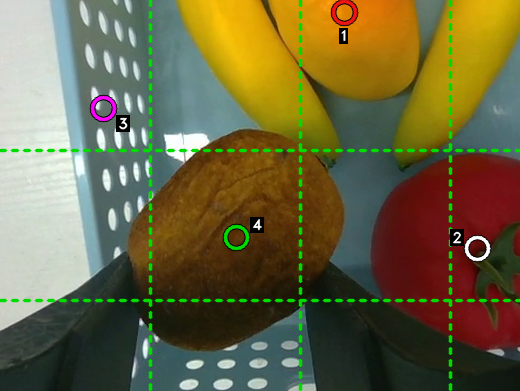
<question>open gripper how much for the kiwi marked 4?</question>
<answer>6.3 cm, roughly.</answer>
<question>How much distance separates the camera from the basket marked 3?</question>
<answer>The camera is 17.6 cm from the basket marked 3.</answer>
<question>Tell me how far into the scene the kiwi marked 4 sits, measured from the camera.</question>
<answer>Around 11.4 cm.</answer>
